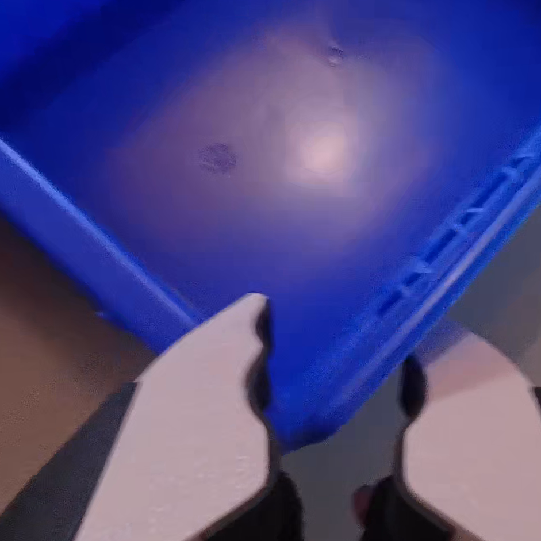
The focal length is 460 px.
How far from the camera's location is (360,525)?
160 millimetres

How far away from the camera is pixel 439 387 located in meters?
0.09

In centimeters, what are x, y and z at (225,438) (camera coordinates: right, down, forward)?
(-0.7, 3.0, 7.9)

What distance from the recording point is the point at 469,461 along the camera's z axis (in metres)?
0.07

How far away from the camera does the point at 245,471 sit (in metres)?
0.07

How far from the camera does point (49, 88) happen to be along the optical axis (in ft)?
0.75

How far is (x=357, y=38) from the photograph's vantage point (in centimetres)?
23.7

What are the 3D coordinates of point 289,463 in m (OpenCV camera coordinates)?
(0.008, 0.075, 0.170)

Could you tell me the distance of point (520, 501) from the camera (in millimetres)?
62

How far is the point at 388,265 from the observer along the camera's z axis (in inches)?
7.73

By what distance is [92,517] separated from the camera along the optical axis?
0.07 metres
